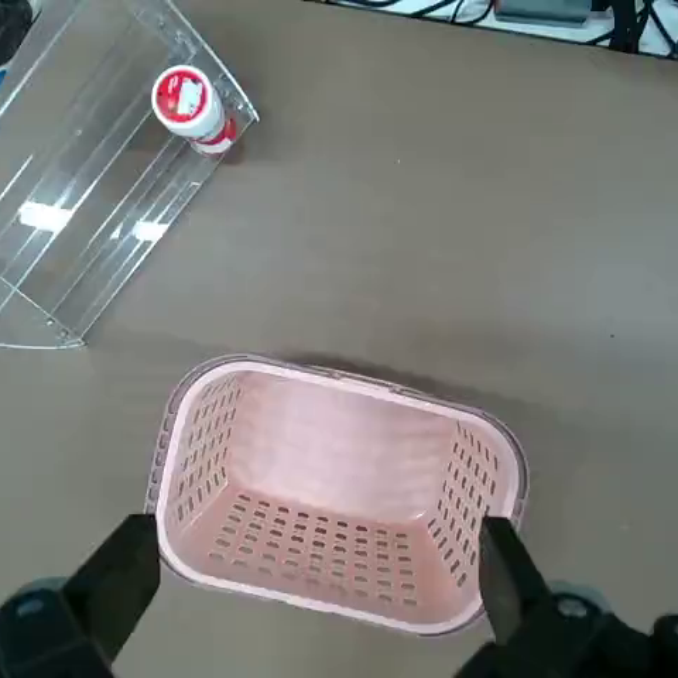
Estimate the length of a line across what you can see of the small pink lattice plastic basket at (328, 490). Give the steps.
Real size ≈ 19.2 cm
Edge pixels: (310, 608), (362, 378)
Size in pixels = √((362 - 310)² + (608 - 378)²) = 236 px
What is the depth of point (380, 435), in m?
0.607
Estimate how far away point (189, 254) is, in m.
0.598
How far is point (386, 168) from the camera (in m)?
0.589
